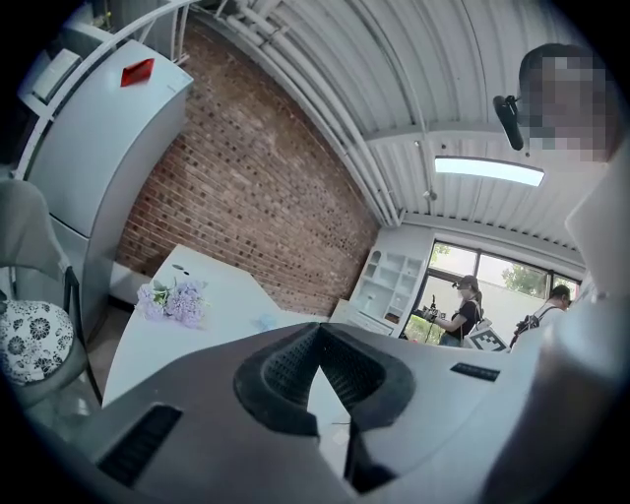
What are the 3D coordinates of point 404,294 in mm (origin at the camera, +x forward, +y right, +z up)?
(2309, 1490, -785)

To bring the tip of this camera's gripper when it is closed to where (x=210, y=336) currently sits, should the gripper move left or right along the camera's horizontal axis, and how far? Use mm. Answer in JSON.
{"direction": "left", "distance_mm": 296}

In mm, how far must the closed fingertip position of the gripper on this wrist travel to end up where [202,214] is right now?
1391

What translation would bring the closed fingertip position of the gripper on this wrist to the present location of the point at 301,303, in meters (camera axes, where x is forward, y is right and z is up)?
(1.977, -0.241, -0.737)

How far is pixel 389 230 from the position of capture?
3.192m

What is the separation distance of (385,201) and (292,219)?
1797 millimetres

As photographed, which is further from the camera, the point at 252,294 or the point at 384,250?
the point at 384,250

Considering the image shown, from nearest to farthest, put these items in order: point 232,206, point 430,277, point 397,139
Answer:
point 232,206 < point 397,139 < point 430,277

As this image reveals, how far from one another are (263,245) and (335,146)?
1606 mm

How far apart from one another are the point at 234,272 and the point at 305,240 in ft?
3.333

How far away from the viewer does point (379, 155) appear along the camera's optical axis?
199.3cm

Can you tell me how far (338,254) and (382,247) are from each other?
4.286 feet

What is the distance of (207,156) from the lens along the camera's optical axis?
945 mm

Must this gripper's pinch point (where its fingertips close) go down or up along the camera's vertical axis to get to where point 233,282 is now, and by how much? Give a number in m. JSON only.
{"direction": "down", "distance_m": 0.146}

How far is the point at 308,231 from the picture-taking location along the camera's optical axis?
6.201 ft

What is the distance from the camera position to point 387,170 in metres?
2.228

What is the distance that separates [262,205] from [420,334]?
3.871m

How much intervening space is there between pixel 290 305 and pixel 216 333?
1.696 m

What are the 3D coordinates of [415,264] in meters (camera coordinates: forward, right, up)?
(2.435, 1.793, -0.272)

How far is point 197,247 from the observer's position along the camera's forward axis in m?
1.070

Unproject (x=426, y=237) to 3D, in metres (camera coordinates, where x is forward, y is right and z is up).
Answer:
(2.665, 2.238, 0.242)

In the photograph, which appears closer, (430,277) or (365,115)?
(365,115)

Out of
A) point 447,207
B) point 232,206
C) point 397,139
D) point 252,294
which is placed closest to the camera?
point 252,294

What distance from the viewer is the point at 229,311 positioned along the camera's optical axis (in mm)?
494

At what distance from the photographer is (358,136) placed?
4.762 feet

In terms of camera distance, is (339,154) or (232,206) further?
(339,154)

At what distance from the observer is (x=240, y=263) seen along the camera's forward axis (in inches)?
54.01
